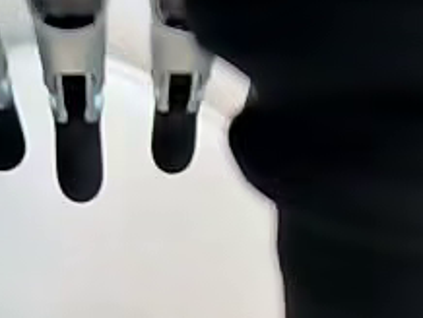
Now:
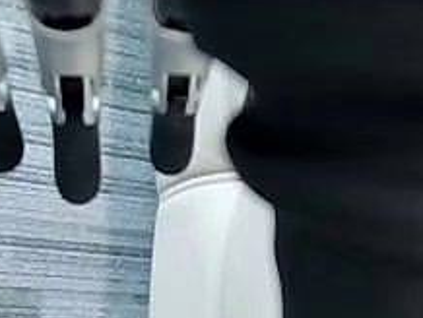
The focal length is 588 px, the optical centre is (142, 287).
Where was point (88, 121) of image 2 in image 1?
on the gripper
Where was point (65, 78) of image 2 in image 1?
on the gripper
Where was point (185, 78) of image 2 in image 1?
on the gripper
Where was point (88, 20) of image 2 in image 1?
on the gripper
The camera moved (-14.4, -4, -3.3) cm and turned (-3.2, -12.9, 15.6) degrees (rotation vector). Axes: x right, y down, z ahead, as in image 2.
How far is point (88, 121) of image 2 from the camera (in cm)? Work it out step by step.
Match in image 1: it moves with the camera, so can't triangulate
Estimated depth ≈ 17.3 cm
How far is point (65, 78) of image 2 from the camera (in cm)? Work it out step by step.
Match in image 1: it moves with the camera, so can't triangulate
Estimated depth ≈ 15.5 cm
